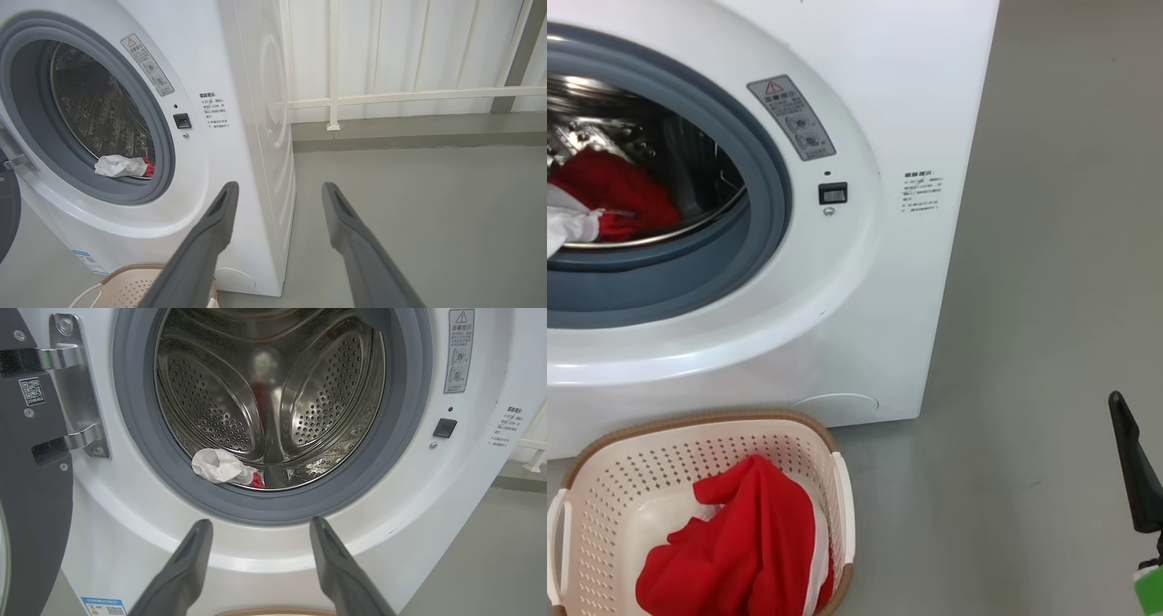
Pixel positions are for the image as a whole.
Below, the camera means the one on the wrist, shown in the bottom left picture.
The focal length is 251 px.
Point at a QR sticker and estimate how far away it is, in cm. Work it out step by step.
Position in the image: (32, 392)
Edges: (28, 378), (36, 404)
Apparent span = sqrt((36 - 28)^2 + (404 - 378)^2) = 27 px
True span: about 2.0 cm
Distance = focal length * true span / apparent span = 251 * 2.0 / 27 = 18.6 cm
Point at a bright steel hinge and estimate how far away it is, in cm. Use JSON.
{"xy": [74, 384], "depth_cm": 23.8}
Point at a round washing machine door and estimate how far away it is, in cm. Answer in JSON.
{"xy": [18, 497], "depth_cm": 19.0}
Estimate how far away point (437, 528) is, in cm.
35.0
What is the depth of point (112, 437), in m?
0.281
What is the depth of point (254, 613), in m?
0.443
